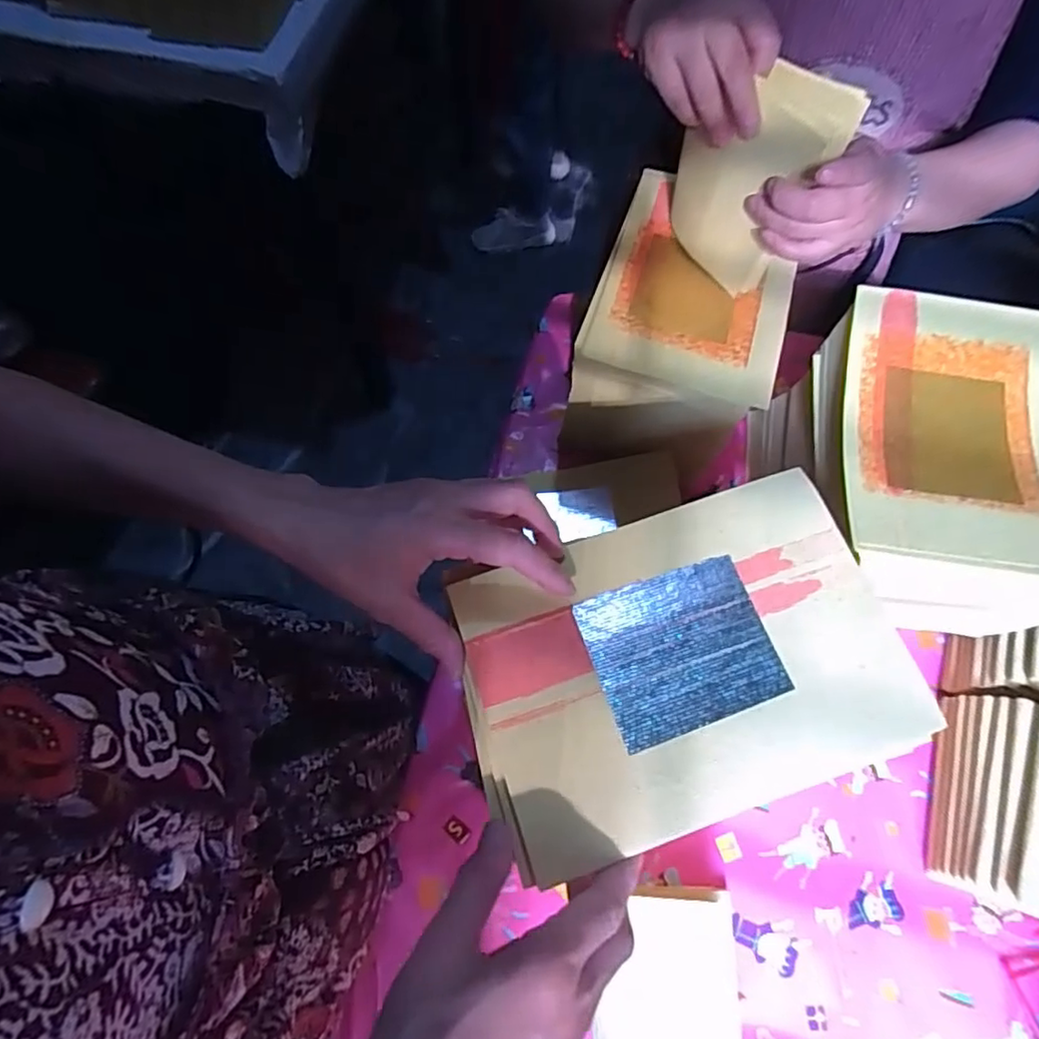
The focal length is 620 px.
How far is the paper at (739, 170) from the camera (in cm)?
47.9
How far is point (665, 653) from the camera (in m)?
0.333
